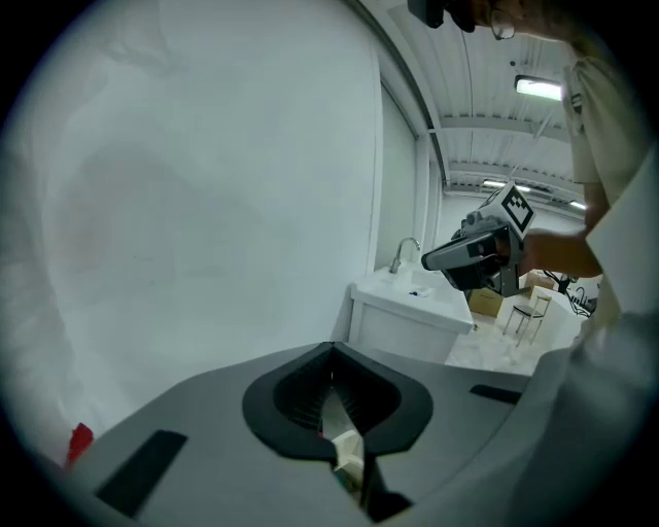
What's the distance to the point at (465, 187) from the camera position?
357.9 centimeters

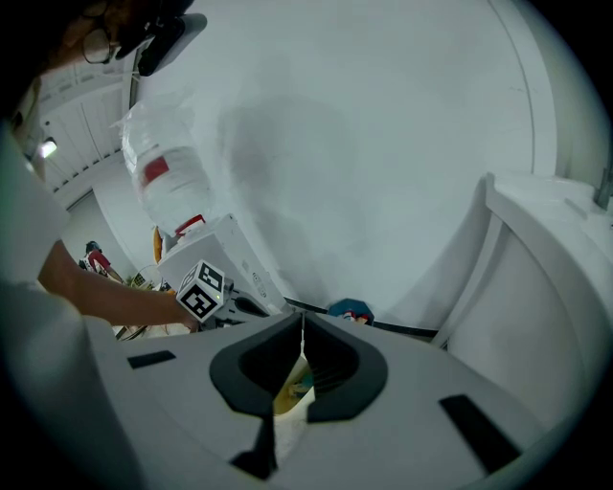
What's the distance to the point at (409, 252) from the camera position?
39.2 centimeters

